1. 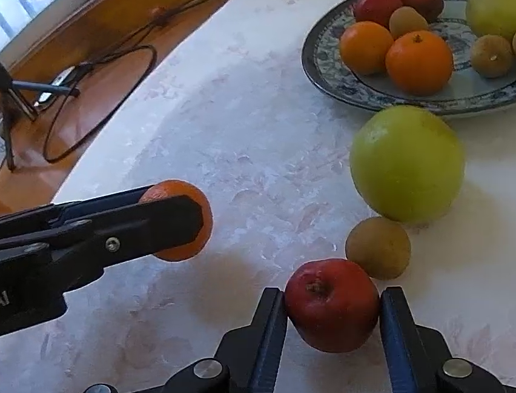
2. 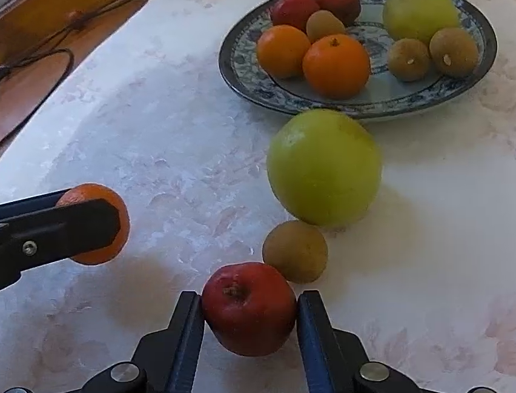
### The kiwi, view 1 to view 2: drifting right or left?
Left.

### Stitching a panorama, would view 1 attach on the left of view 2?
Yes.

